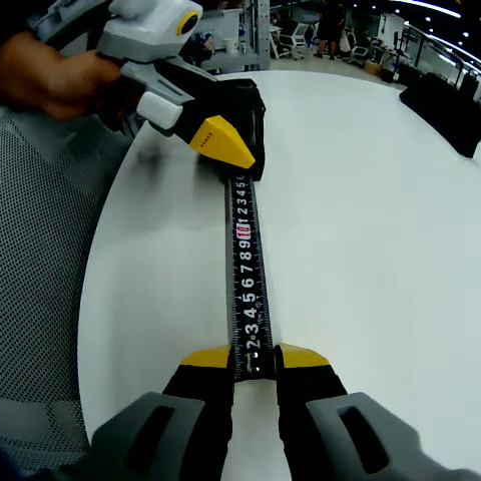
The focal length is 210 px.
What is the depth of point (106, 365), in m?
0.118
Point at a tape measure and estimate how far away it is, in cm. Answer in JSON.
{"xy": [253, 346], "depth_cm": 11.1}
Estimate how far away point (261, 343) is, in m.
0.113
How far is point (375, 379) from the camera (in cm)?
10.7
